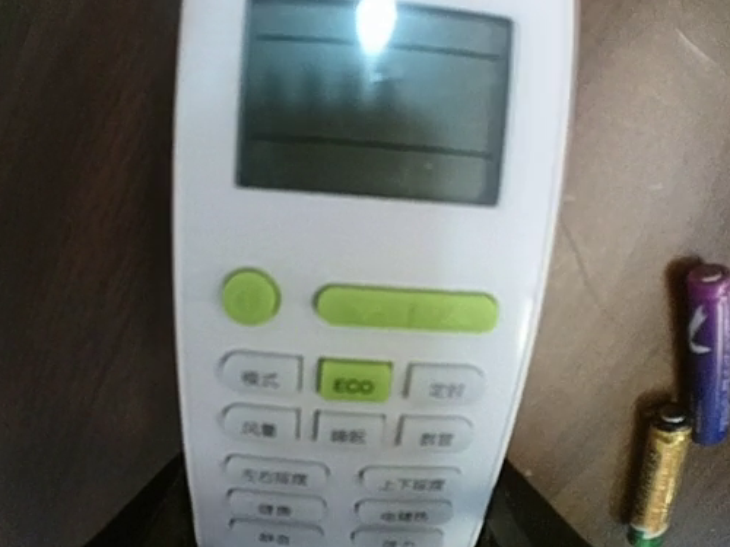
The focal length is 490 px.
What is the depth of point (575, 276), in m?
0.084
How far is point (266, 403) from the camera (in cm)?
6.4
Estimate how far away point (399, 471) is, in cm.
6.6
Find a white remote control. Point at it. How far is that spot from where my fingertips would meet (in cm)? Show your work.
Where the fingertips would meet: pixel (336, 479), depth ≈ 9.3 cm
White remote control: pixel (378, 64), depth ≈ 5.4 cm
Ahead = object depth − fingertip depth = 5.4 − 9.3 = -3.9 cm
Right of the fingertips ≈ 0.4 cm
Down from the fingertips ≈ -7.1 cm
Straight-line distance = √(ahead² + right² + down²) = √((-3.9)² + 0.4² + (-7.1)²) = 8.1 cm
